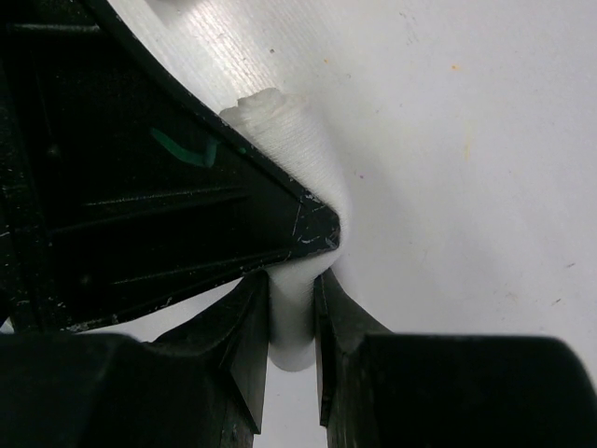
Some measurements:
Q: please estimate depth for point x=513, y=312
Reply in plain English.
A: 0.343m from the camera.
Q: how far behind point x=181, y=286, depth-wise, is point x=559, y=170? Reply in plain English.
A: Around 0.232m, I think.
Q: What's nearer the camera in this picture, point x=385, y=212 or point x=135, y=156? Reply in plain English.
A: Should be point x=135, y=156.
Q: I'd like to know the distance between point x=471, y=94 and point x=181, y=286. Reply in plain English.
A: 0.302m
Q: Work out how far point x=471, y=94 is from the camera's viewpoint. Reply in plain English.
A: Estimated at 0.310m.
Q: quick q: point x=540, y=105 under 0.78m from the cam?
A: Yes.
